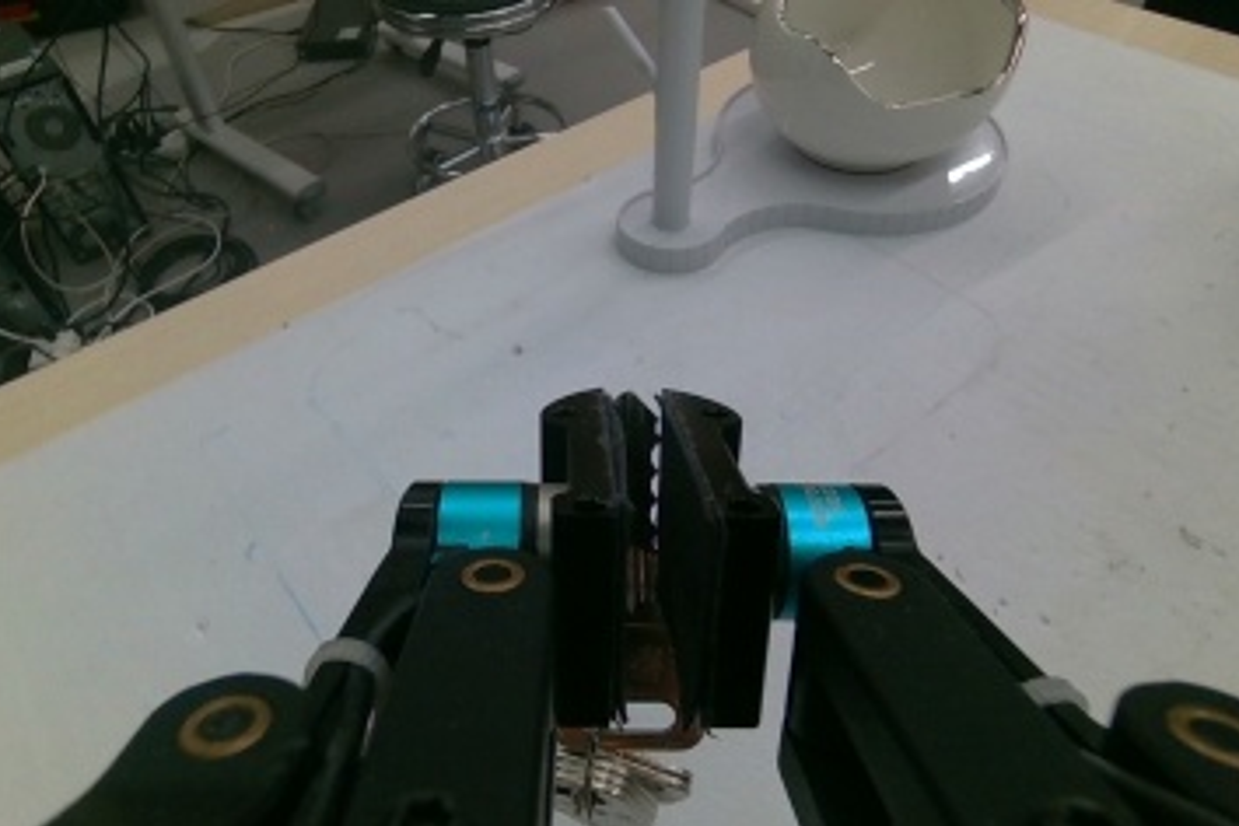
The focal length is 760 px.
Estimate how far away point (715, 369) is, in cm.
35.4
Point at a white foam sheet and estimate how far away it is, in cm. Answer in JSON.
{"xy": [1030, 362], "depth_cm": 34.7}
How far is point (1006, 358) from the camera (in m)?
0.35
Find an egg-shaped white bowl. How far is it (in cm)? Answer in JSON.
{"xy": [883, 75], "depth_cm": 44.0}
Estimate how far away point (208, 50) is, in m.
2.07
